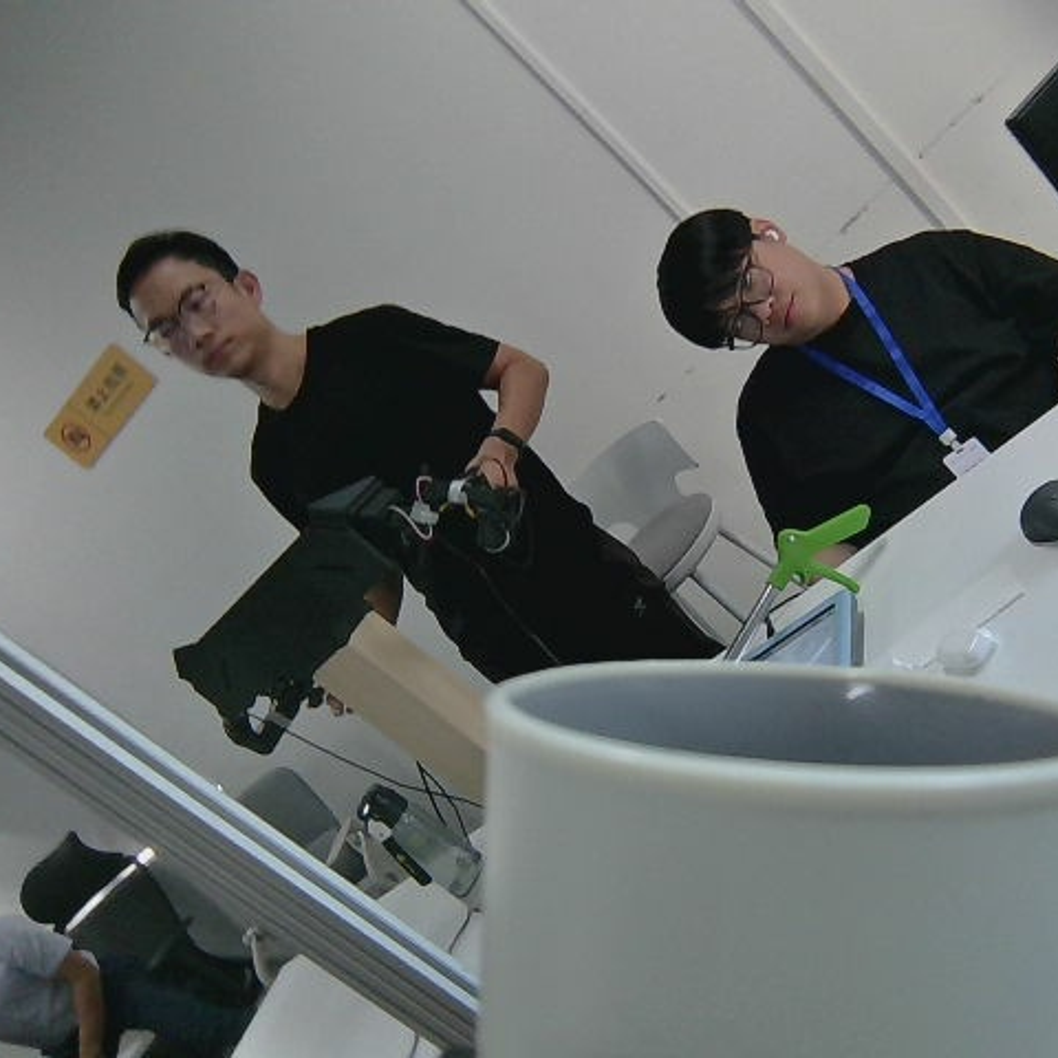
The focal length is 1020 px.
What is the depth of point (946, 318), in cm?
145.9
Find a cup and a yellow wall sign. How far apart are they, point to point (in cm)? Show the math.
Cup: pixel (803, 884), depth ~ 10.4 cm
Yellow wall sign: pixel (100, 406), depth ~ 276.1 cm
Gap across the image ~ 163.5 cm
Depth gap = 276.1 - 10.4 = 265.7 cm
Distance = sqrt(gap across the image**2 + depth gap**2) = sqrt(163.5**2 + 265.7**2) = 312.0 cm
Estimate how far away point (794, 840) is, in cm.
10.3
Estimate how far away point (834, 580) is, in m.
1.279
